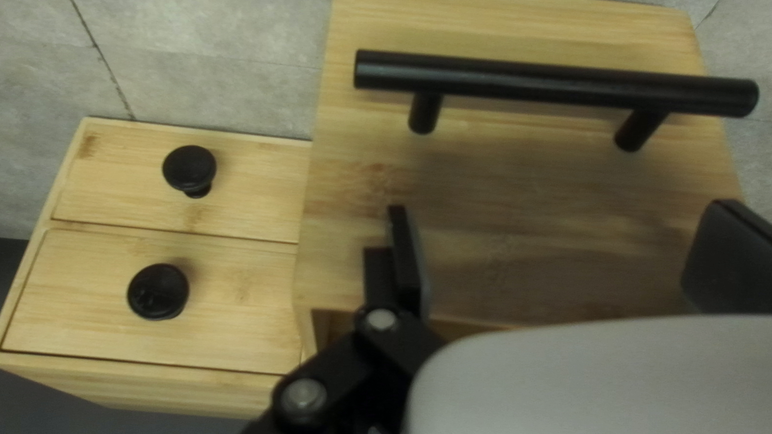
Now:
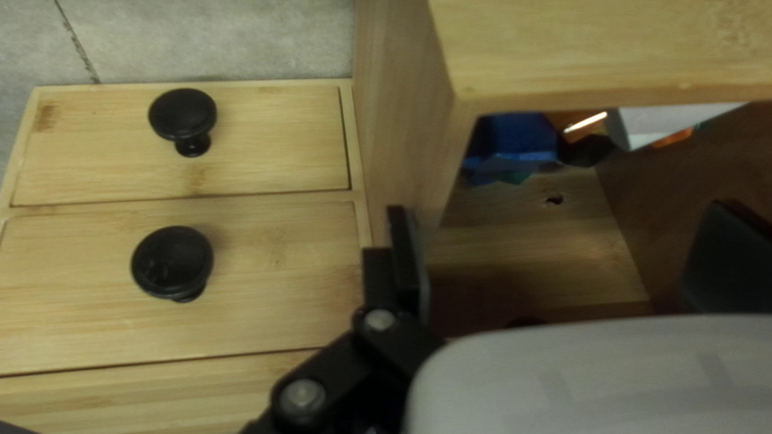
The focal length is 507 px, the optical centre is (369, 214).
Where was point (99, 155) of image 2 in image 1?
[124, 184]
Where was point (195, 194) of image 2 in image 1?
[190, 230]
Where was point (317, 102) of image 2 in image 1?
[303, 163]
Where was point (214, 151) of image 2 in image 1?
[212, 196]
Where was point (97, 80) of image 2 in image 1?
[132, 117]
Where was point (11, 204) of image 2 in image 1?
[51, 217]
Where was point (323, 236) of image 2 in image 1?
[282, 282]
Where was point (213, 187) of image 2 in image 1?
[205, 227]
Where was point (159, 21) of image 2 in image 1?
[183, 86]
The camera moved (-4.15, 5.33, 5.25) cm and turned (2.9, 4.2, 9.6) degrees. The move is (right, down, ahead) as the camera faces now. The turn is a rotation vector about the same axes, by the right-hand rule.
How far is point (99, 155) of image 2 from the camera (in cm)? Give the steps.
In image 1: (124, 184)
Lens distortion: small
With the camera's turn undone = (124, 184) rotated by (-2.9, -4.2, -9.6) degrees = (77, 255)
Shift in y = 255 − 155 = 100 px
Pixels from centre = 255 − 214 = 41 px
Depth = (focal length × move down − pixels from centre × move ahead) ÷ shift = (507 × 5.33 − 41 × 5.25) ÷ 100 = (2702.31 − 215.25) ÷ 100 = 2487.06 ÷ 100 = 24.9 cm
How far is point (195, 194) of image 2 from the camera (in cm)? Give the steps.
In image 1: (190, 230)
Lens distortion: small
With the camera's turn undone = (190, 230) rotated by (-2.9, -4.2, -9.6) degrees = (154, 290)
Shift in y = 290 − 194 = 96 px
Pixels from centre = 290 − 214 = 76 px
Depth = (focal length × move down − pixels from centre × move ahead) ÷ shift = (507 × 5.33 − 76 × 5.25) ÷ 96 = (2702.31 − 399) ÷ 96 = 2303.31 ÷ 96 = 24.0 cm
